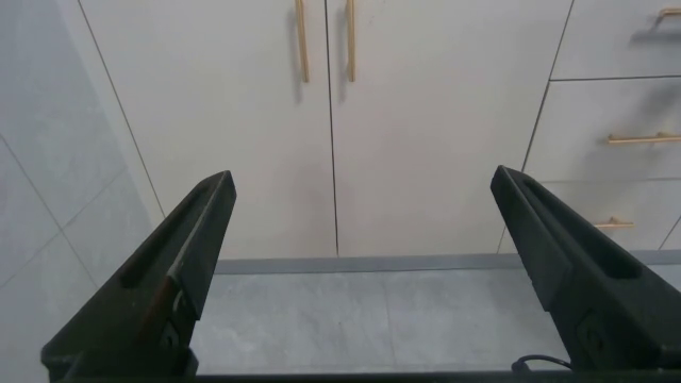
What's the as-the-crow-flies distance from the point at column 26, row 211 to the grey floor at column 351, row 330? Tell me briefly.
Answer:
roughly 27.0 inches
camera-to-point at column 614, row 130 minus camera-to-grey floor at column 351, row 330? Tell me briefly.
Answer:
-6.7 inches, approximately.
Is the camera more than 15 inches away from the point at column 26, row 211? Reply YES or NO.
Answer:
YES.
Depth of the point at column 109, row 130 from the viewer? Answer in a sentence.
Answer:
The point at column 109, row 130 sits about 26.6 inches away.
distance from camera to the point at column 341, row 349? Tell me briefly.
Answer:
Around 32.7 inches.
